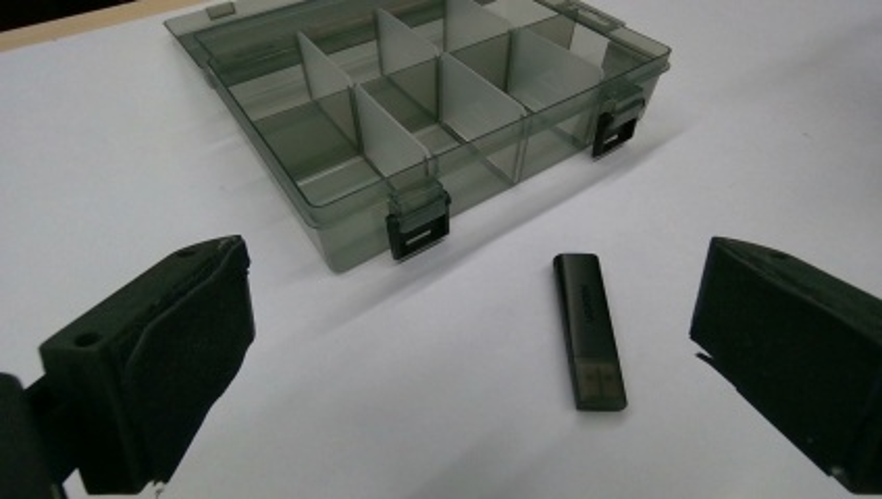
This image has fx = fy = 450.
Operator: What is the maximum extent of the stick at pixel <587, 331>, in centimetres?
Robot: around 6.1 cm
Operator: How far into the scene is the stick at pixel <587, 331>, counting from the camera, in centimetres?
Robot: around 16.1 cm
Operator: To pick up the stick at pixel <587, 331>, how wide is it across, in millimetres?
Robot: around 18 mm
